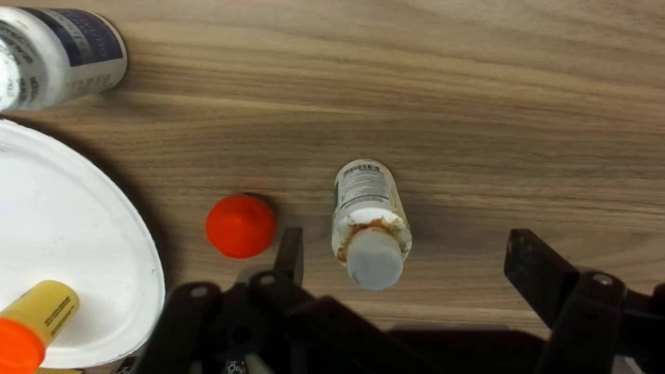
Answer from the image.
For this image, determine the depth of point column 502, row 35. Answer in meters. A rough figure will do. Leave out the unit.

0.22

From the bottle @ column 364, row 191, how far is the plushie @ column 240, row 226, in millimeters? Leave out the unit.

81

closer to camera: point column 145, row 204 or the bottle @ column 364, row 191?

bottle @ column 364, row 191

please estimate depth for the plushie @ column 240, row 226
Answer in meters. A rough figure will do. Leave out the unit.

0.23

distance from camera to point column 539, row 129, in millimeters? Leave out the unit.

245

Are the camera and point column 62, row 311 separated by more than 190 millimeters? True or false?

true

